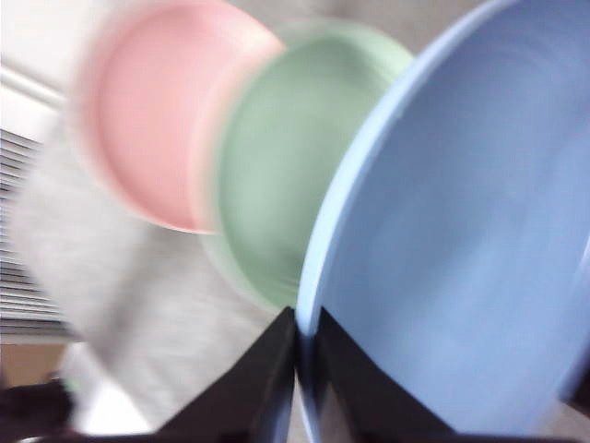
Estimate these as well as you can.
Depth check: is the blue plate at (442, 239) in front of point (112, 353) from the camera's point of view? Yes
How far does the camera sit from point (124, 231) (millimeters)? Looks like 543 millimeters.
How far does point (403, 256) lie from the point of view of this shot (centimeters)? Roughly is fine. Approximately 16 centimeters.
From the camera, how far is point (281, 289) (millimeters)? The camera is 296 millimeters from point (281, 289).
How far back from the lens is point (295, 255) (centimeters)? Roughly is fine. Its depth is about 30 centimeters.
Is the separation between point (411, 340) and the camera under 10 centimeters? No
